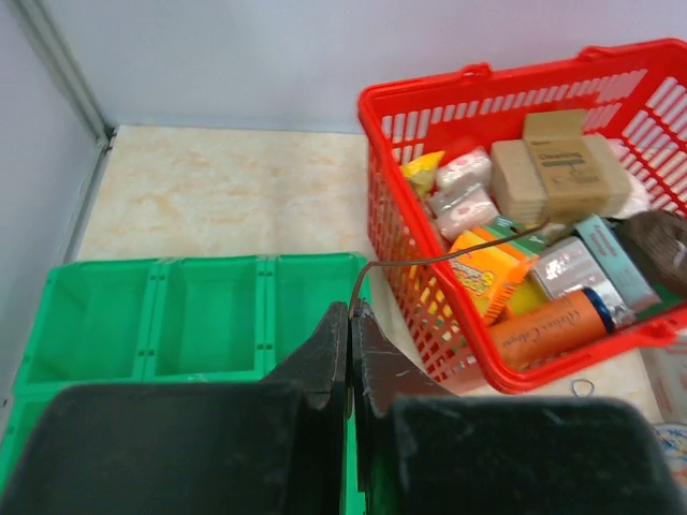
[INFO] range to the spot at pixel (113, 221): 60 cm
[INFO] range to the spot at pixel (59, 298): 47 cm
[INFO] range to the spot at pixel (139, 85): 64 cm
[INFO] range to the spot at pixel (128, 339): 51 cm
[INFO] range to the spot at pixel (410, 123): 47 cm
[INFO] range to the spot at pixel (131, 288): 54 cm
